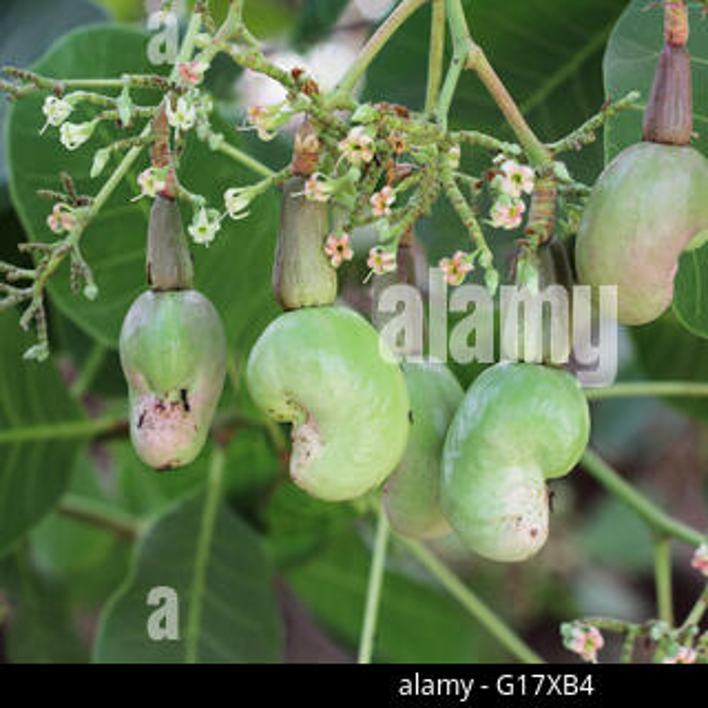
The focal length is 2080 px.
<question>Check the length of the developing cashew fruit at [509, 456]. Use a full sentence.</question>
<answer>Based on the photo, the length of the developing cashew fruit at [509, 456] is estimated at 3.6 cm.</answer>
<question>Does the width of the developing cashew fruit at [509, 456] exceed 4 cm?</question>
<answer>No</answer>
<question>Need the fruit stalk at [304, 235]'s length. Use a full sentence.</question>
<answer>The longest side of the fruit stalk at [304, 235] is approximately 3.3 cm.</answer>
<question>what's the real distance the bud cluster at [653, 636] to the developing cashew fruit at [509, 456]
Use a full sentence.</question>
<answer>The distance from the bud cluster at [653, 636] to the developing cashew fruit at [509, 456] is 8.8 cm.</answer>
